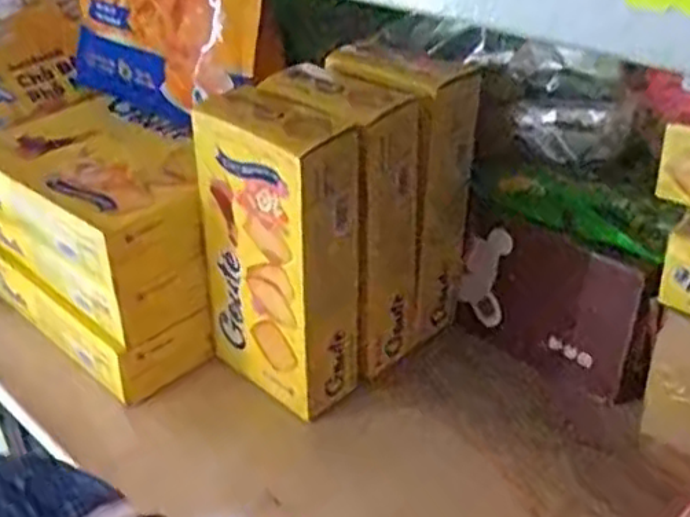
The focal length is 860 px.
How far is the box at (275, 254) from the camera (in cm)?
63.6
